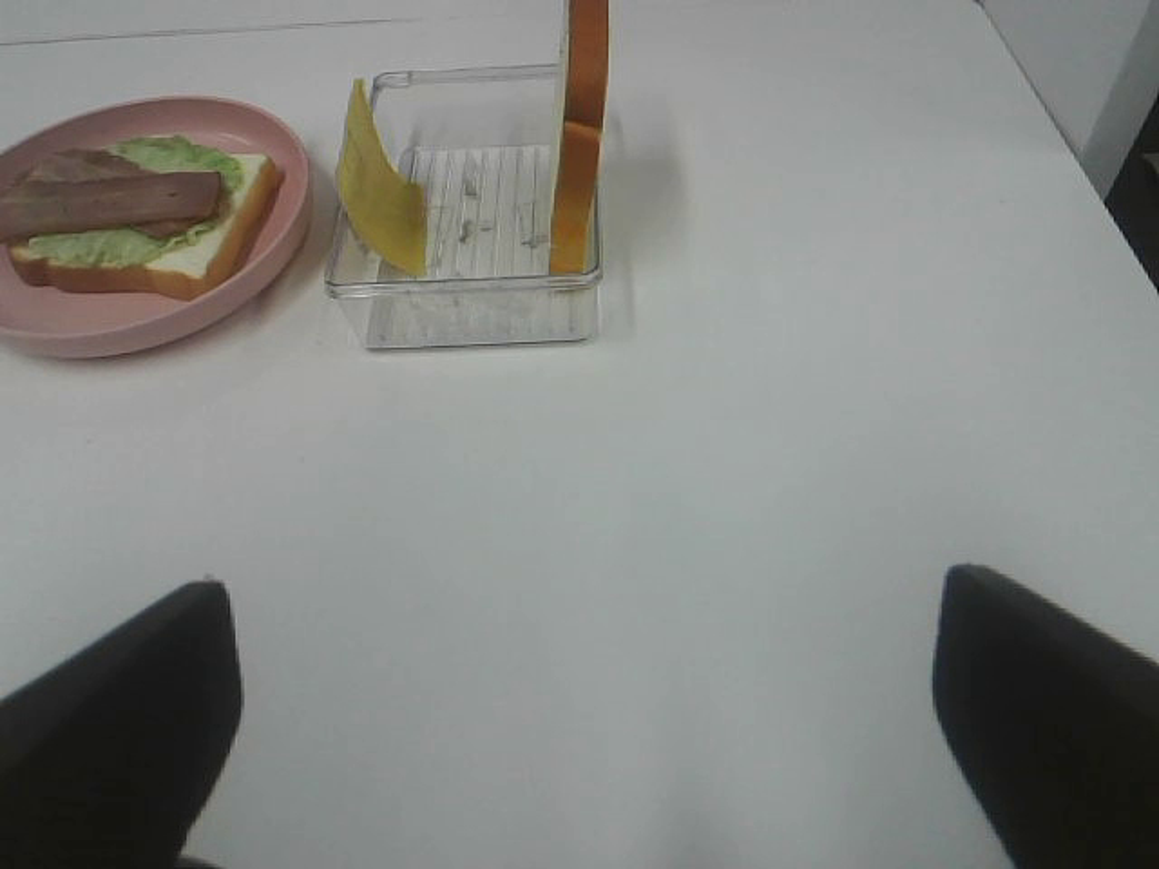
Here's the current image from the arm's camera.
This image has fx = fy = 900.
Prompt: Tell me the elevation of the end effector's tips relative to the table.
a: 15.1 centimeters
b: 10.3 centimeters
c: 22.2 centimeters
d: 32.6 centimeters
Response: c

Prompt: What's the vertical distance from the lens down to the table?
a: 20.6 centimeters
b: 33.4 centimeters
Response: b

